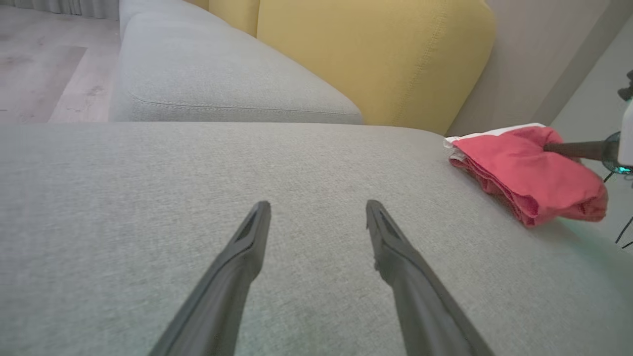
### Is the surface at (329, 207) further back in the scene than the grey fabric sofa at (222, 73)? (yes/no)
no

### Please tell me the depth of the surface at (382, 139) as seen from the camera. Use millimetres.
385 mm

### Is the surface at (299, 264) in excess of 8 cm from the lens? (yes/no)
yes

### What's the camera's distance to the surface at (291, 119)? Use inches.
20.7 in

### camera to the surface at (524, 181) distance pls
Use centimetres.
27.8 cm

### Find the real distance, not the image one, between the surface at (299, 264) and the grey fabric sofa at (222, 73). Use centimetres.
49.5 cm

